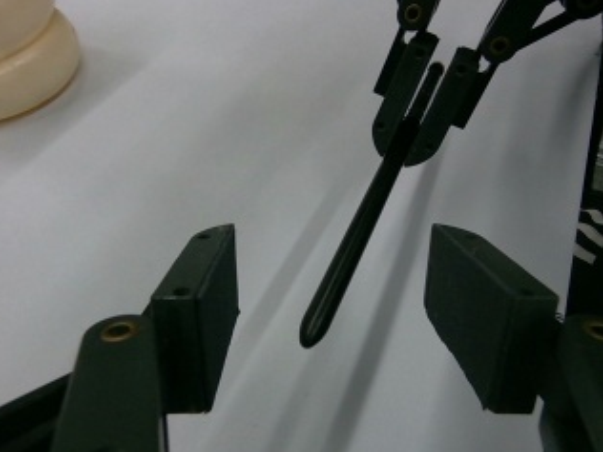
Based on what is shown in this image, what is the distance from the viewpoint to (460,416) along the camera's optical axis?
0.141 m

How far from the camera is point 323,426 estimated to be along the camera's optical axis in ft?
0.456

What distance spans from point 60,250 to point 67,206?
0.026m

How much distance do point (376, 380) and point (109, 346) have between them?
0.108m

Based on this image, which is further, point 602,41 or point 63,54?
point 602,41

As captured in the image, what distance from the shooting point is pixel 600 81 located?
9.92 inches

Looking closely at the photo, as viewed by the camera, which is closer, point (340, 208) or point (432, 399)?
point (432, 399)

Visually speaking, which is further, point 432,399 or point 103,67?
point 103,67

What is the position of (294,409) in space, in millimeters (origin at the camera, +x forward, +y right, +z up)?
(142, -2, -63)

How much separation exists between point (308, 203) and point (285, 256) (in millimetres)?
32

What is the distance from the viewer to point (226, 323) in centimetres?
8.9

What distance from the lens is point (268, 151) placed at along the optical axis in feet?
0.715

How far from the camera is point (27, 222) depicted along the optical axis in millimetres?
191

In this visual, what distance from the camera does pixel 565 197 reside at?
0.199 metres

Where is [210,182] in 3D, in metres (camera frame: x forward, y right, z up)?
(0.206, -0.045, 0.022)

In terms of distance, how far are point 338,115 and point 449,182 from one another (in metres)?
0.073

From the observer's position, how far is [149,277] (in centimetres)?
17.3
